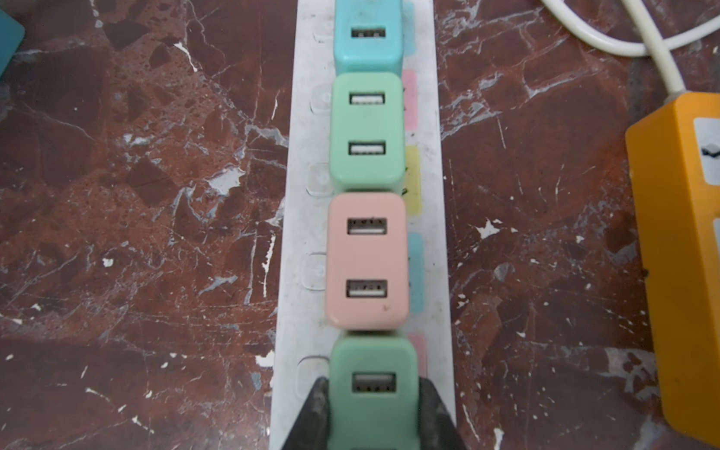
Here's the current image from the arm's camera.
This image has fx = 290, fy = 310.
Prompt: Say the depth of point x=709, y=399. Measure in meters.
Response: ~0.123 meters.

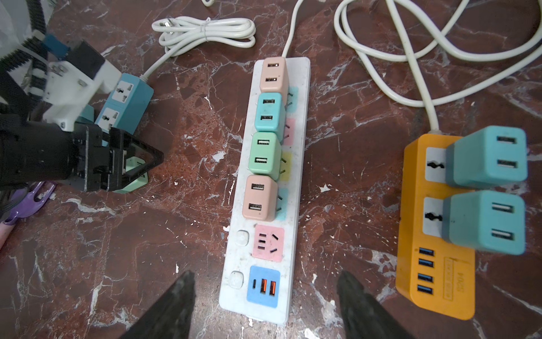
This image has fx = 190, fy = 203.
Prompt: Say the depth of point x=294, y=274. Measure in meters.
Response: ~0.231 meters.

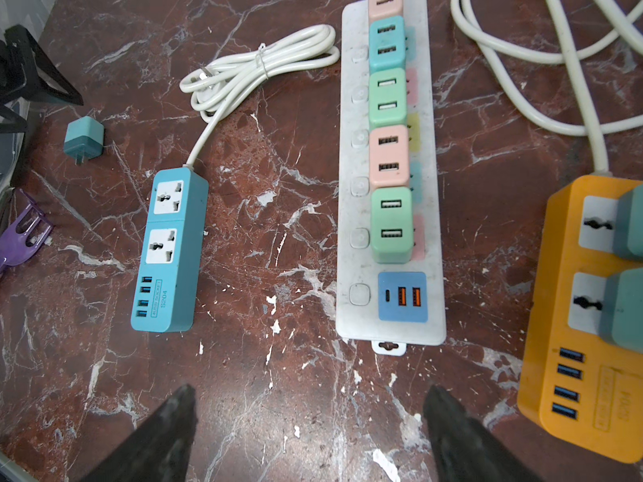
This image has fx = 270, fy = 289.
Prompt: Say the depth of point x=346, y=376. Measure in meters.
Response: ~0.231 meters.

